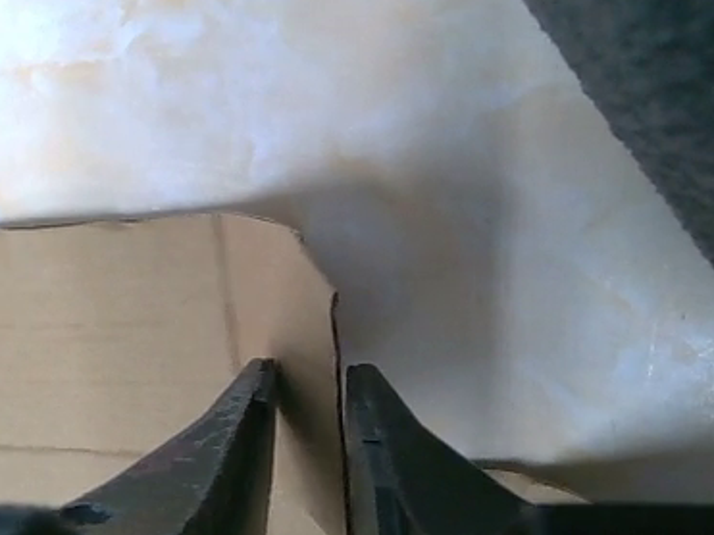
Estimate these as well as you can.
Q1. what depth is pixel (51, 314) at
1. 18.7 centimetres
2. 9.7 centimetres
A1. 1

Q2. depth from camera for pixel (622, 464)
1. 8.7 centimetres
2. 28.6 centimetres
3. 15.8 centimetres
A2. 3

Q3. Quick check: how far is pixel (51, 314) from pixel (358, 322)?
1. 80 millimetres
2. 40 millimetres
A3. 1

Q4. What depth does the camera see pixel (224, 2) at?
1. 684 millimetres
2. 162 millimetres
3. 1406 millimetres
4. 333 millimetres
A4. 2

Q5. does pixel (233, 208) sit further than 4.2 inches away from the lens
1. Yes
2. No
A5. 1

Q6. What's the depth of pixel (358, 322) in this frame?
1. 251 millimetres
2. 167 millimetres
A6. 2

